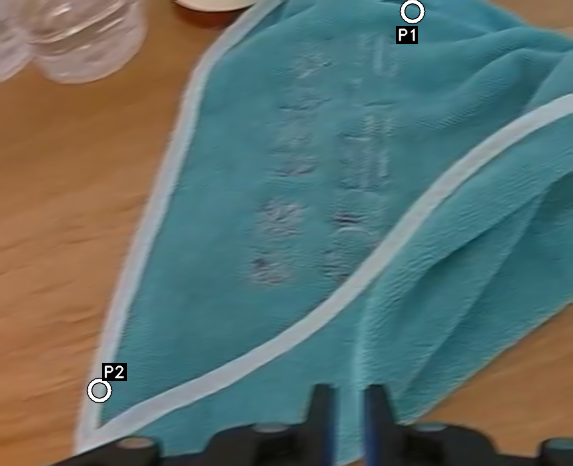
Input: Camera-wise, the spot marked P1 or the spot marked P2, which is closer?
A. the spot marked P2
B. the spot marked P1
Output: A
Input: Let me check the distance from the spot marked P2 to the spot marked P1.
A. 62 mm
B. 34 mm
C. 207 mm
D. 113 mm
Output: C
